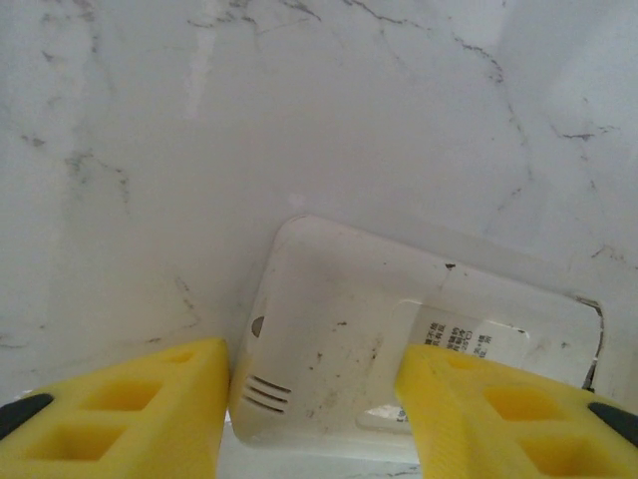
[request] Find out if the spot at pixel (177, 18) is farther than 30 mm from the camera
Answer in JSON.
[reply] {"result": true}
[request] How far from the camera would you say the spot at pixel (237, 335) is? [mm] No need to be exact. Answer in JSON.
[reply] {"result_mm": 93}
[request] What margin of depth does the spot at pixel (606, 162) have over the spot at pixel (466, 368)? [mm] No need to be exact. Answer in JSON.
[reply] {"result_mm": 46}
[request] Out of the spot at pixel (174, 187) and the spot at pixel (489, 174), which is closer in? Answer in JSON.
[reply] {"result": "spot at pixel (174, 187)"}
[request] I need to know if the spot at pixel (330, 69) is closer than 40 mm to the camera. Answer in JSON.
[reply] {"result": false}
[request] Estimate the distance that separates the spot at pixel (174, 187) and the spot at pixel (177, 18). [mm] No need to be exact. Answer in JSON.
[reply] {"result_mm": 34}
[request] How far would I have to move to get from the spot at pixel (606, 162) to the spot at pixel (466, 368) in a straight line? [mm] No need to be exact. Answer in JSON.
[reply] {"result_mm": 92}
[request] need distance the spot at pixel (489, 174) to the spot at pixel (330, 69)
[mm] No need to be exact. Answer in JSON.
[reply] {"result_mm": 54}
